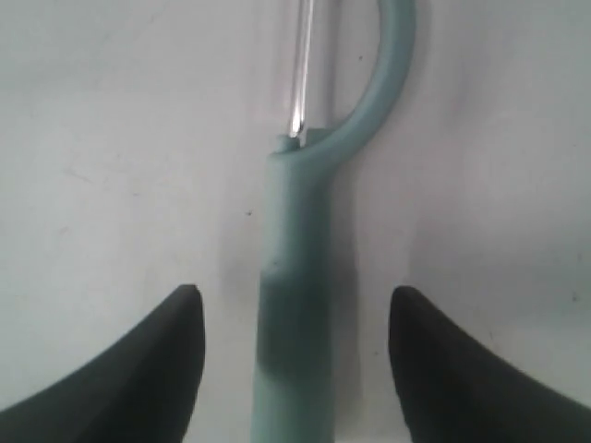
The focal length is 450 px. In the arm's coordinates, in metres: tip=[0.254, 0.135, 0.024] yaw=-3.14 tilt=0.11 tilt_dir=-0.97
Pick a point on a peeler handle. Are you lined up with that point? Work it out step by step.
Peeler handle: pixel (297, 305)
Where the gripper would land: (292, 321)
Offset right in the image ≈ 0.001 m
Offset up in the image ≈ 0.006 m
Image right, in the arm's axes = (cos(yaw), sin(yaw)) = (cos(-3.14), sin(-3.14)) = (-1.000, -0.002)
Image up, in the arm's axes = (-sin(yaw), cos(yaw)) = (0.002, -1.000)
Move = offset right × image right + offset up × image up = 0.001 × (-1.000, -0.002) + 0.006 × (0.002, -1.000) = (-0.001, -0.006) m
Goal = tip + move = (0.254, 0.135) + (-0.001, -0.006) = (0.253, 0.129) m
Distance to move = √((-0.001)² + (-0.006)²) = 0.006 m
Lined up (within 0.02 m)? 0.006 < 0.02, so yes
